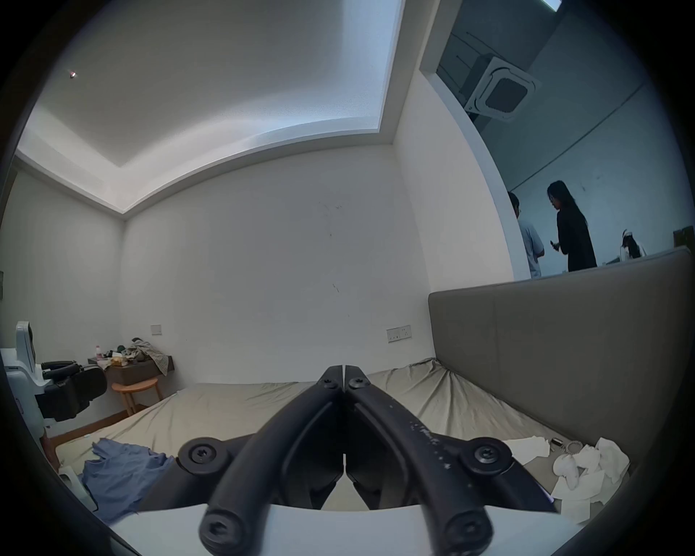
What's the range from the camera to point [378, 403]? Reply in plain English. In this image, the depth of point [378, 403] is roughly 0.07m.
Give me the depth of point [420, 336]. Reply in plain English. The picture puts point [420, 336] at a depth of 1.39m.
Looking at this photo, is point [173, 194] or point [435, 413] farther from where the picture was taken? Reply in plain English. Of point [173, 194] and point [435, 413], the more remote from the camera is point [173, 194].
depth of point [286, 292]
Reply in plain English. The z-distance from the camera to point [286, 292] is 1.43m.
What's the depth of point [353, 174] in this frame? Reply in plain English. The z-distance from the camera to point [353, 174] is 1.55m.
